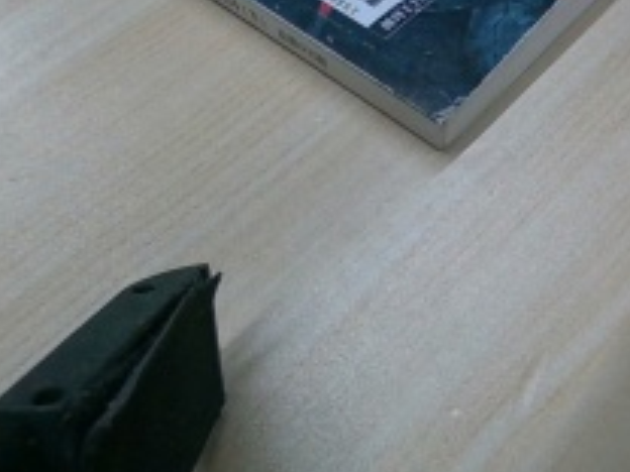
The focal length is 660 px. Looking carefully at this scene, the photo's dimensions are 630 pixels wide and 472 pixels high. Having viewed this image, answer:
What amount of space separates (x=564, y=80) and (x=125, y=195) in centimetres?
8.6

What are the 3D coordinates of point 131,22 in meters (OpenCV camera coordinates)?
(-0.038, -0.045, 0.147)

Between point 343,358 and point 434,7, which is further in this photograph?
point 434,7

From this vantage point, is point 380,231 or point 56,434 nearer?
point 56,434

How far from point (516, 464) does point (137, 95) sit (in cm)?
9.9

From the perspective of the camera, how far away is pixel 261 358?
0.106 metres

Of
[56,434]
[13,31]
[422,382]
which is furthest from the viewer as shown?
[13,31]

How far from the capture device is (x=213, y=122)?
0.131m

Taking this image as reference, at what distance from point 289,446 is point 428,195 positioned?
0.049m

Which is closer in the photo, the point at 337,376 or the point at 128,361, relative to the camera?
the point at 128,361

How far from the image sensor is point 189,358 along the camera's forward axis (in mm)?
81

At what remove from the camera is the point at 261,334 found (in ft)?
0.354

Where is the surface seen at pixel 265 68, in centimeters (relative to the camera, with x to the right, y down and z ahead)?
(-0.9, -3.4, 13.6)

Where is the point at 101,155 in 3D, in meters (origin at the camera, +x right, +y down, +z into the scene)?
(-0.039, -0.015, 0.130)

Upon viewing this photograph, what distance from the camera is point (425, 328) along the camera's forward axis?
10.4 centimetres

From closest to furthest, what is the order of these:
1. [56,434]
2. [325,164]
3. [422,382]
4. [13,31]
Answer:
[56,434] → [422,382] → [325,164] → [13,31]

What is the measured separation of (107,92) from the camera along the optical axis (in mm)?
138

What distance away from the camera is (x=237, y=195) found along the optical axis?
0.122 metres

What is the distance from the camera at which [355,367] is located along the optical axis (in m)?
0.103

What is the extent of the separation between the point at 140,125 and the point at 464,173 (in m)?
0.063

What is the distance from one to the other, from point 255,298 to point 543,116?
0.209 feet

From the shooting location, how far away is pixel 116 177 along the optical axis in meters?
0.127

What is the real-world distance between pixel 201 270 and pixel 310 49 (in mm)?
61
